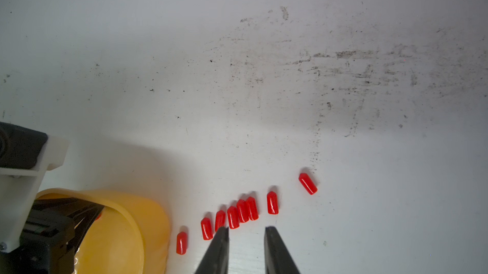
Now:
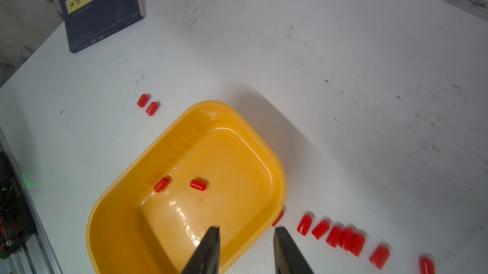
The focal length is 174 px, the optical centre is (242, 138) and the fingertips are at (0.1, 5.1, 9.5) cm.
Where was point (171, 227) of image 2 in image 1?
out of view
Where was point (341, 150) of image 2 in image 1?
[198, 139]
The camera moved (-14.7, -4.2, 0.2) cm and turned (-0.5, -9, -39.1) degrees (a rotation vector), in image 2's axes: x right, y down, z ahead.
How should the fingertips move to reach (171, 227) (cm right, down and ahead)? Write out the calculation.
Same point in image 1: out of view, so can't triangulate
Depth by eye ≈ 26.0 cm
Right of the camera ≈ -10.7 cm
Down from the camera ≈ 12.5 cm
From the fingertips = (right, down, depth) − fingertips = (-10.7, 12.5, 26.0) − (0.1, 5.1, 9.5) = (-10.8, 7.4, 16.5) cm
Between the fingers? no
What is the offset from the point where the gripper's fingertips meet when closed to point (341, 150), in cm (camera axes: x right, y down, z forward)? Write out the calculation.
Same point in image 1: (198, 139)
Lens distortion: small
Corrected for the turn = (198, 139) rotated by (0.5, 9, 39.1) degrees = (234, 119)
Parallax in x = 234 − 341 = -107 px
Pixels from centre = 234 − 242 = -8 px
Depth = (focal length × move right − pixels from centre × move ahead) ÷ parallax = (174 × (-14.7) − (-8) × 0.2) ÷ (-107) = (-2557.8 − (-1.6)) ÷ (-107) = -2556.2 ÷ (-107) = 23.9 cm
Right of the camera = (x − centre x) × depth ÷ focal length = (341 − 242) × 23.9 ÷ 174 = 13.6 cm
Down from the camera = (y − centre y) × depth ÷ focal length = (150 − 138) × 23.9 ÷ 174 = 1.6 cm
From the fingertips = (right, down, depth) − fingertips = (13.6, 1.6, 23.9) − (0.1, 5.1, 9.5) = (13.5, -3.5, 14.4) cm
Between the fingers? no
